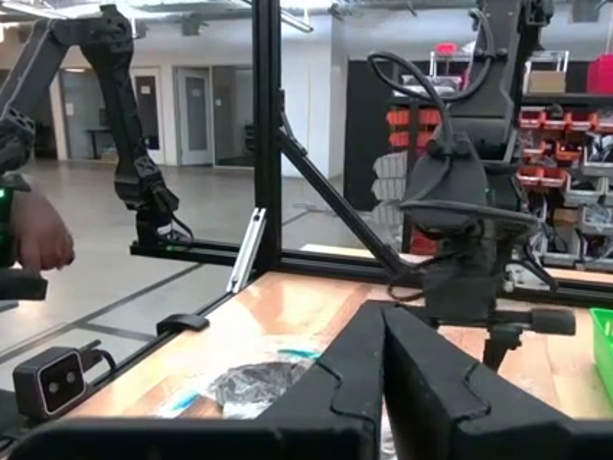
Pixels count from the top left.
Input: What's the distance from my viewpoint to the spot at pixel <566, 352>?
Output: ~50.7 cm
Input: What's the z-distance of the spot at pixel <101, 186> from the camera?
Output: ~505.2 cm
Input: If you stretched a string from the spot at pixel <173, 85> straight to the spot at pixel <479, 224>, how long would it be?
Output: ~510.0 cm
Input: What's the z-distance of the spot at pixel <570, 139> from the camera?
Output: ~201.3 cm
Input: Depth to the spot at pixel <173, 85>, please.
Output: ~498.9 cm
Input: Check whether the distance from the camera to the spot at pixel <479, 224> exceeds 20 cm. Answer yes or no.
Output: yes
